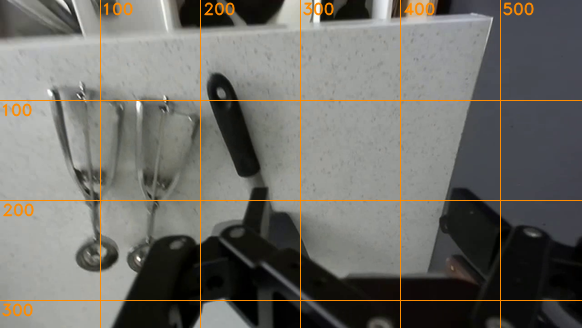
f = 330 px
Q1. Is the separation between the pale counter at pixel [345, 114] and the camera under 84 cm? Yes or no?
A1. yes

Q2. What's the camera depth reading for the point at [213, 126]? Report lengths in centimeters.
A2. approximately 36.0 cm

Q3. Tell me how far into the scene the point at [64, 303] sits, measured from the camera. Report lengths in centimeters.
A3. approximately 43.9 cm

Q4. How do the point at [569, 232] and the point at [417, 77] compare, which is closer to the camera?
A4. the point at [569, 232]

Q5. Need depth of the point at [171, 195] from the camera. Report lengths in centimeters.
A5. approximately 39.1 cm

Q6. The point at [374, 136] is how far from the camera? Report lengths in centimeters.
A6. approximately 40.9 cm

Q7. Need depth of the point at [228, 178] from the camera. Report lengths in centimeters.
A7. approximately 39.6 cm

